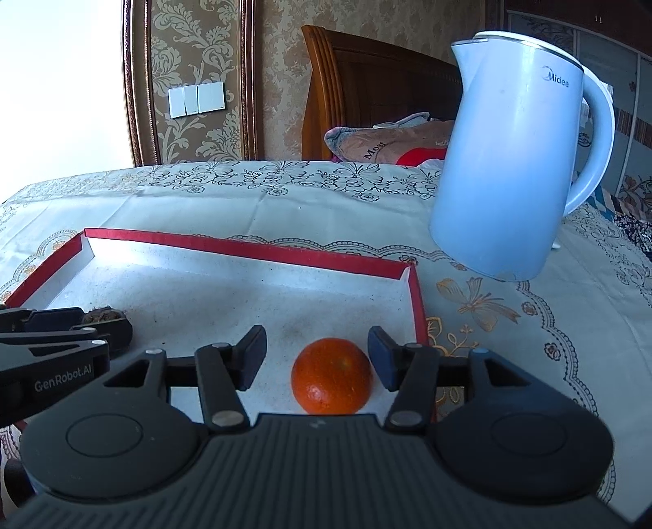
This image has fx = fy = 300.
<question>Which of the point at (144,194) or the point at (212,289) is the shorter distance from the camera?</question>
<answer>point at (212,289)</answer>
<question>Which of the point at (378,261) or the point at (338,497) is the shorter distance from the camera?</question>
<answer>point at (338,497)</answer>
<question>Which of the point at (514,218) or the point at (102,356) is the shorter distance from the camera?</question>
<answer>point at (102,356)</answer>
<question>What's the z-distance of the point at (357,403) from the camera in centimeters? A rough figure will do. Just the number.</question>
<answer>14</answer>
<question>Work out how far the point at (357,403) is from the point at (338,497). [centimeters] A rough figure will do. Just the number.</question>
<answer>11</answer>
